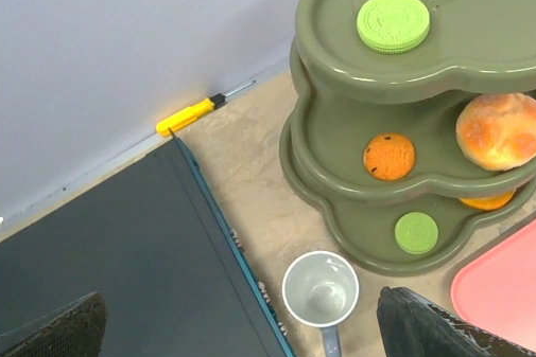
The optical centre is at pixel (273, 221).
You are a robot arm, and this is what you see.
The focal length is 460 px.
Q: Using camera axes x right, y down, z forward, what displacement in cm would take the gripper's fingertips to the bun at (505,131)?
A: (17.9, -9.1, 18.6)
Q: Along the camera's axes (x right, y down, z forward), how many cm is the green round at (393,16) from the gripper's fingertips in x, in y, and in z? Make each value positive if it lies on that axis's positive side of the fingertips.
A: (8.2, -15.2, 13.2)
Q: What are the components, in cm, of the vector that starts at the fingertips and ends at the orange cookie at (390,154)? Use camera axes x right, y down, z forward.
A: (10.3, -8.0, 22.5)
